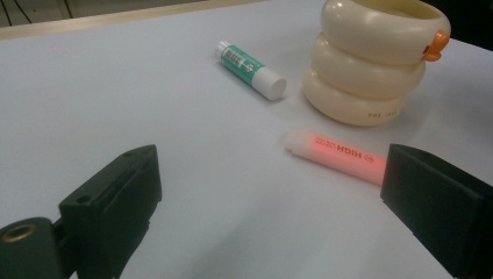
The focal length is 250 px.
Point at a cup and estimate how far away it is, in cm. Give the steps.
Pixel: (373, 64)
Endpoints: (312, 44), (424, 72)
Span in the image = sqrt((424 - 312)^2 + (72 - 44)^2) = 115 px
True span: about 9.6 cm
Depth = focal length * true span / span in the image = 250 * 9.6 / 115 = 20.9 cm
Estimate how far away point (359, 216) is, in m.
0.173
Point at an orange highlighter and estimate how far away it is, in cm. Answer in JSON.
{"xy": [340, 157], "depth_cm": 19.3}
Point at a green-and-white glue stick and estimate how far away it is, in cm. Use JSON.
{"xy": [250, 70], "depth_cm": 25.8}
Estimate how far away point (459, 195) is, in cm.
6.3
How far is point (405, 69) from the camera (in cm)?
19.9
